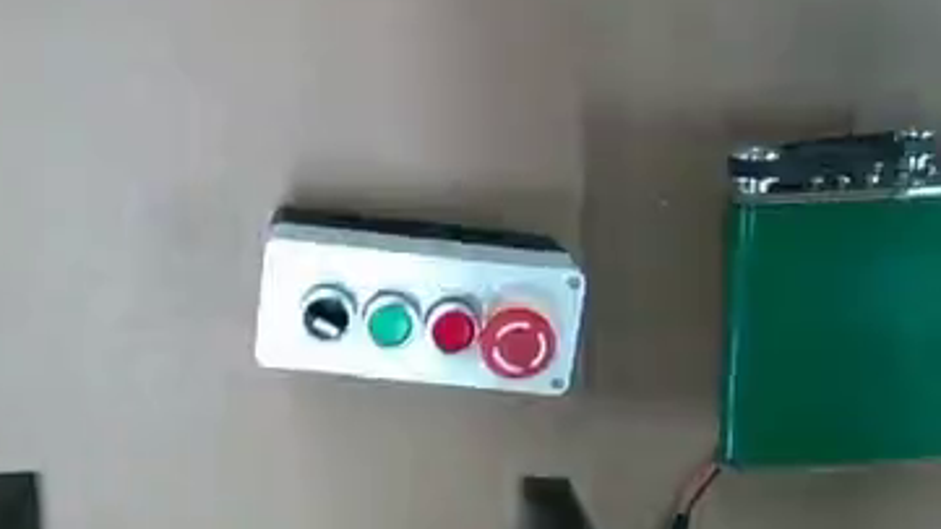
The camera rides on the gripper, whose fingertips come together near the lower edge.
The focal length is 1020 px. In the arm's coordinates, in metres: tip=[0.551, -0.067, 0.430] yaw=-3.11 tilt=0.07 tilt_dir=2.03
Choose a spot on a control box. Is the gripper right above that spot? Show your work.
Control box: at (415, 319)
Spot straight below the gripper: (316, 125)
Offset right in the image ≈ 0.051 m
Offset up in the image ≈ -0.092 m
Image right, in the arm's axes = (cos(yaw), sin(yaw)) = (cos(-3.11), sin(-3.11)) = (-1.000, -0.032)
Image up, in the arm's axes = (-sin(yaw), cos(yaw)) = (0.032, -1.000)
Move = offset right * image right + offset up * image up = 0.051 * (-1.000, -0.032) + (-0.092) * (0.032, -1.000) = (-0.054, 0.090) m
Goal = tip + move = (0.551, -0.067) + (-0.054, 0.090) = (0.497, 0.023) m
Length of the move = sqrt((-0.054)^2 + 0.090^2) = 0.105 m
Lined up (within 0.02 m)? 0.105 >= 0.02, so no
